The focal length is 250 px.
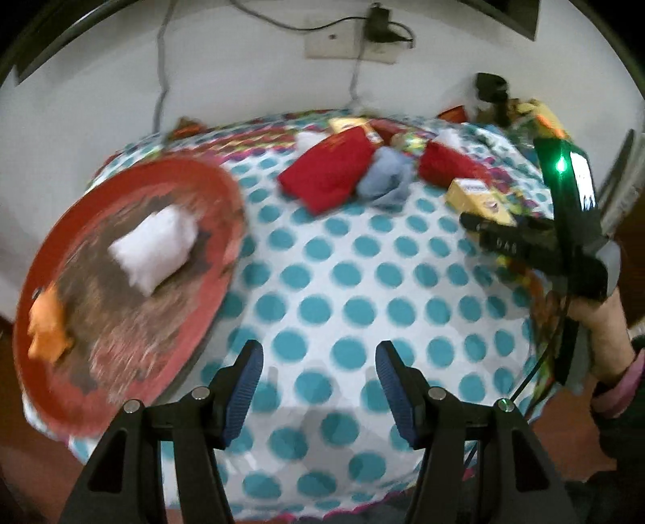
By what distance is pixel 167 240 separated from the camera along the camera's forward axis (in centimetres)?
16.8

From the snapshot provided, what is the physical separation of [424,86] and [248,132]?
1.217ft

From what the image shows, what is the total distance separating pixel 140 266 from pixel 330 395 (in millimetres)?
168

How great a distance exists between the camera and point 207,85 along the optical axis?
0.977ft

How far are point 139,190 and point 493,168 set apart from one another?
56.1cm

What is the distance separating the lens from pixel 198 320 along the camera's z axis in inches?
5.21

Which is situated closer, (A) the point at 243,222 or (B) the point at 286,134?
(A) the point at 243,222

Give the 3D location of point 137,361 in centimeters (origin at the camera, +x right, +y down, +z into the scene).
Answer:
(-14.3, 6.6, 14.9)

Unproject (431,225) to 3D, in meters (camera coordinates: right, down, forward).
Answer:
(0.119, -0.055, 0.236)

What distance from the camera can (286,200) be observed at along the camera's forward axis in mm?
247

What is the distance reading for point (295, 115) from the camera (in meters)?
0.38

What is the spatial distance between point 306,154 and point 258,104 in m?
0.24

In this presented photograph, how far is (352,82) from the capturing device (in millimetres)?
351

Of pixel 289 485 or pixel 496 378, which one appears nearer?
pixel 289 485

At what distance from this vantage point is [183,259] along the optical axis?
0.611 ft

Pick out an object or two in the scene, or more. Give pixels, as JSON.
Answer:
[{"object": "red tray", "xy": [226, 193]}]

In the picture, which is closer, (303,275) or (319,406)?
(319,406)

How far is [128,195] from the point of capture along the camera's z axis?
25.9 cm
